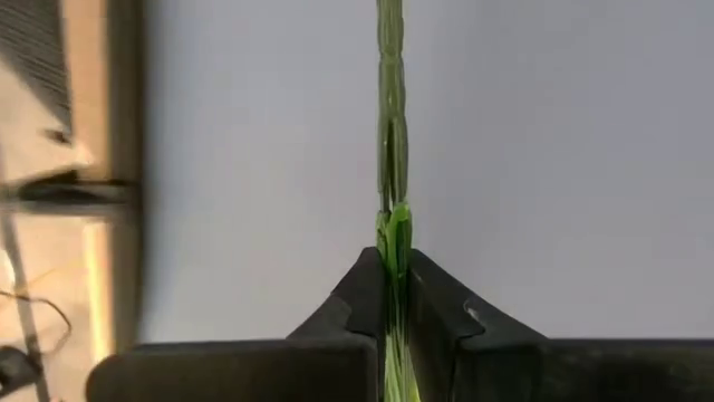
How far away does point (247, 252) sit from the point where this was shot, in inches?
9.0 inches

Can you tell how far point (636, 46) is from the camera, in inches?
5.8 inches

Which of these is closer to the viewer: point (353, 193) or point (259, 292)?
point (353, 193)

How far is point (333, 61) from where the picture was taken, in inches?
6.9 inches

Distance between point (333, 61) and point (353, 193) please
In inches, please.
2.7 inches

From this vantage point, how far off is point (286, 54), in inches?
7.0 inches

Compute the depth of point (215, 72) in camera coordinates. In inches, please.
7.5 inches

